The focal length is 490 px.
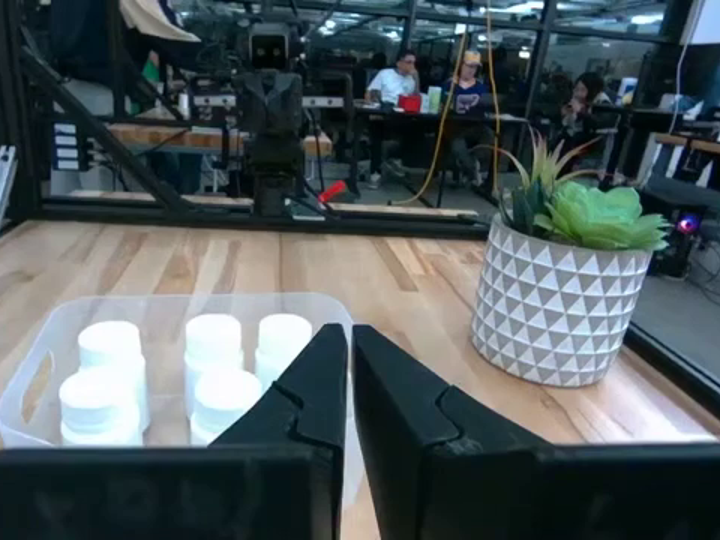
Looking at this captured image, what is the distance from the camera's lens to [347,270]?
0.633m

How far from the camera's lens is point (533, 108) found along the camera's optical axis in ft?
14.733

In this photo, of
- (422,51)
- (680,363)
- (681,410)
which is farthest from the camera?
(422,51)

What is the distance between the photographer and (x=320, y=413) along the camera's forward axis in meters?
0.067

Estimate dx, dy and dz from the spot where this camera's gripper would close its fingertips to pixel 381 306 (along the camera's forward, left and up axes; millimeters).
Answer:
(442, -23, -23)

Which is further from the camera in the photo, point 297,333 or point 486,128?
point 486,128

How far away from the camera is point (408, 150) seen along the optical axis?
14.536 feet

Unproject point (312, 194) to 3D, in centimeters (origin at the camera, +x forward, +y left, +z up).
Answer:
(77.7, 7.7, 12.1)

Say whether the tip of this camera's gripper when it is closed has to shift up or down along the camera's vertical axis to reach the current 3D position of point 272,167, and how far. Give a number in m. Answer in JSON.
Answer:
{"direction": "up", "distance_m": 0.170}

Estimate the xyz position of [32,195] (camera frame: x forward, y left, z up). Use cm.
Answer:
(66.3, 47.5, 10.8)

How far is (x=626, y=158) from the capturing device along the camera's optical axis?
4.137m

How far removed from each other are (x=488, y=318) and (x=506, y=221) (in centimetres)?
9.0

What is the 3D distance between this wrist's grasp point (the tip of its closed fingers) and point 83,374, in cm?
21.7

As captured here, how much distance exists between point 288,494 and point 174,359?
37.7 centimetres

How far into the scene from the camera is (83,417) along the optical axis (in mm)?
236

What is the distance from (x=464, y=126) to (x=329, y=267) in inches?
160.21

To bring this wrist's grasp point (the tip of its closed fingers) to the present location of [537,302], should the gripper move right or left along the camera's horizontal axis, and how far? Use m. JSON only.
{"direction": "right", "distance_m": 0.145}

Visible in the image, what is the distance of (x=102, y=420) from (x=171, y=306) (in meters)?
0.108

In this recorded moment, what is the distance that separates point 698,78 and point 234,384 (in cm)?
458.9

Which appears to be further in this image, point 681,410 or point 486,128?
point 486,128

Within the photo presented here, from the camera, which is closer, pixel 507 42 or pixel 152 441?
pixel 152 441

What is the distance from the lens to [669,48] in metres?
4.037

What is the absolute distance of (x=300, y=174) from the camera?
74.2 cm

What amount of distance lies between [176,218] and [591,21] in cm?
466.4

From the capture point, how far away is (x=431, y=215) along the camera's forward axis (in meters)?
0.874

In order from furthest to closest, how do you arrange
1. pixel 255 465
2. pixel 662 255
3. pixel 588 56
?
pixel 588 56, pixel 662 255, pixel 255 465

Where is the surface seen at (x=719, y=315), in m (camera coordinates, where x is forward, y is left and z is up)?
(2.876, -1.968, -0.252)
